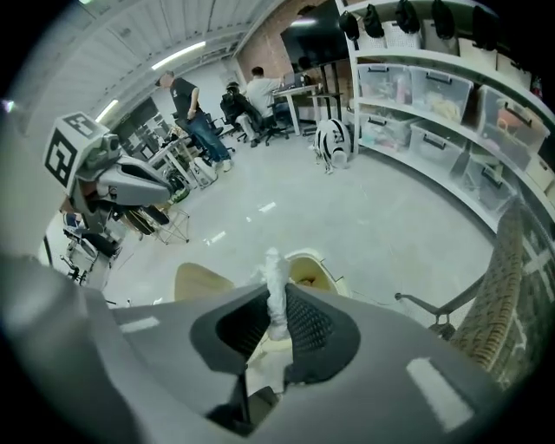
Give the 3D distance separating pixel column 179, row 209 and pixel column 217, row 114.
3.81 metres
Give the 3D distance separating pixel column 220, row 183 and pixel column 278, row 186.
0.92 metres
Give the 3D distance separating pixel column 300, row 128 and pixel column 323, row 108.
0.54 metres
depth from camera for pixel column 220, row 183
1.66 metres
